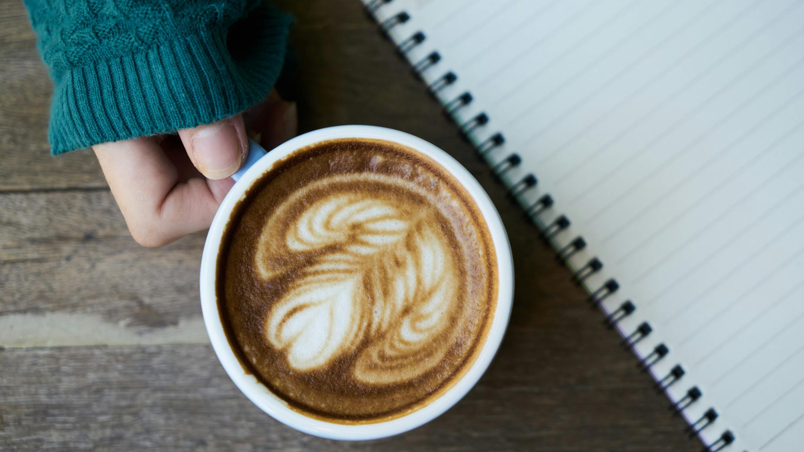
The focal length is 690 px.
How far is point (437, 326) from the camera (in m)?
0.205
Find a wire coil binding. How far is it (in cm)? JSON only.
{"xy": [552, 225], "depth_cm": 24.7}
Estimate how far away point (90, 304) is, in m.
0.249
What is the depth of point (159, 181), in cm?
21.0
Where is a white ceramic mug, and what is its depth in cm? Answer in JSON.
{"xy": [272, 399], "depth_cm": 19.3}
